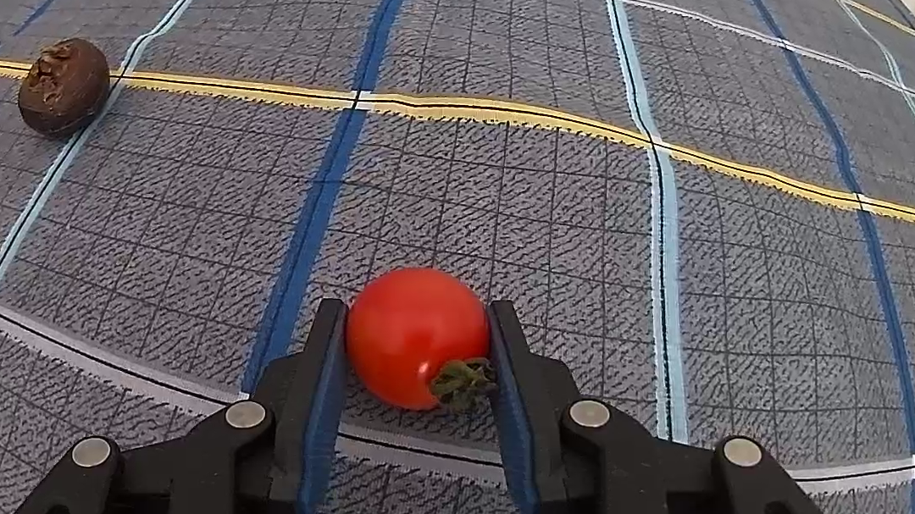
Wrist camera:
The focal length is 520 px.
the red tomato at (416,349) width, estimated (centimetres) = 3.0
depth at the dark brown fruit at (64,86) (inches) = 6.3
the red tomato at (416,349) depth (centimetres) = 9.8
